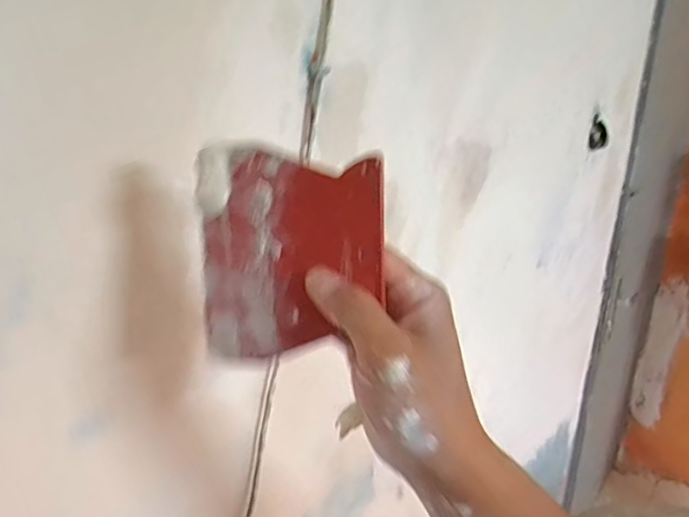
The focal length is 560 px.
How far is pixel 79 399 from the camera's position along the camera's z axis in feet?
1.235

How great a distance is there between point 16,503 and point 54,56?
0.278 meters

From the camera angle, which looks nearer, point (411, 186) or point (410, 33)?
point (410, 33)

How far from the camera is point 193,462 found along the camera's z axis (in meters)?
0.476

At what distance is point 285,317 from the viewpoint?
31.2cm

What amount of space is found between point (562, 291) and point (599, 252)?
32.6 centimetres

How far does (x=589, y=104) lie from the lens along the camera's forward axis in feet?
3.762

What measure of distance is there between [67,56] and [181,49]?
0.259 feet

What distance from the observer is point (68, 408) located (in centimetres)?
37.1

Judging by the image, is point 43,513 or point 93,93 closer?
point 93,93

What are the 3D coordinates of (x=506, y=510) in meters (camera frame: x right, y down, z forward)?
(0.084, 0.131, 0.289)

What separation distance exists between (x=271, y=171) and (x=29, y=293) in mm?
163

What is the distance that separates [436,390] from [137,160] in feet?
0.781

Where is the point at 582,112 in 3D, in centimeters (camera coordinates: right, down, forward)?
(47.8, -29.3, 112.0)

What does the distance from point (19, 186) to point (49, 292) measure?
68mm

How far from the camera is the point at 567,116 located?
1.046 m

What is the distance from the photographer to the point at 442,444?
0.899 ft

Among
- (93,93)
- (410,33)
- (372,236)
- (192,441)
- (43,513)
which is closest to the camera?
(372,236)

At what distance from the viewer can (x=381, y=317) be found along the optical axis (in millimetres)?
283

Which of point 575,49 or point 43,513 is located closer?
point 43,513

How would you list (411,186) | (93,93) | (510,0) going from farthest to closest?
(510,0), (411,186), (93,93)

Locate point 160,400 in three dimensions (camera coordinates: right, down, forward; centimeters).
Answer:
(-14.4, 11.1, 43.8)

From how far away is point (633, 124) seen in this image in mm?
1515
